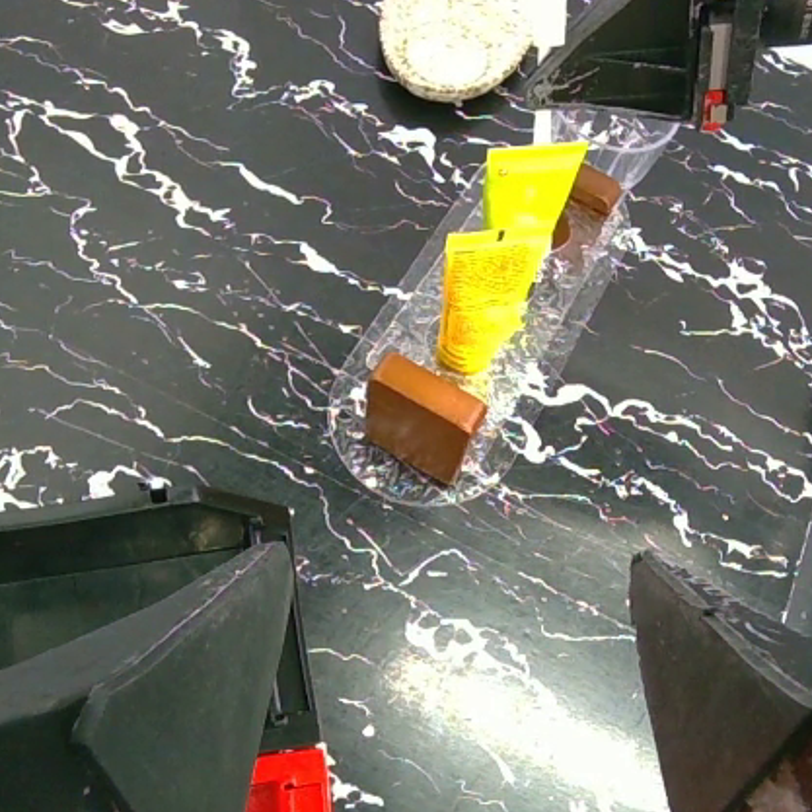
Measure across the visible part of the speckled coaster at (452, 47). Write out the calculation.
Real size ≈ 11.0 cm
Edge pixels: (382, 48), (526, 48)
Apparent size = 526 - 382 = 144 px
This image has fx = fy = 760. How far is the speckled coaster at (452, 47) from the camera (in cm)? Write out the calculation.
Depth = focal length * real size / apparent size = 760 * 11.0 / 144 = 58.1 cm
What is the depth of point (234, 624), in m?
0.114
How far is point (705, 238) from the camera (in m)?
0.550
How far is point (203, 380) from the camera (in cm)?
44.6
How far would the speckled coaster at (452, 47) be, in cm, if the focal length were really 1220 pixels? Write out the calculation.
Depth = focal length * real size / apparent size = 1220 * 11.0 / 144 = 93.2 cm
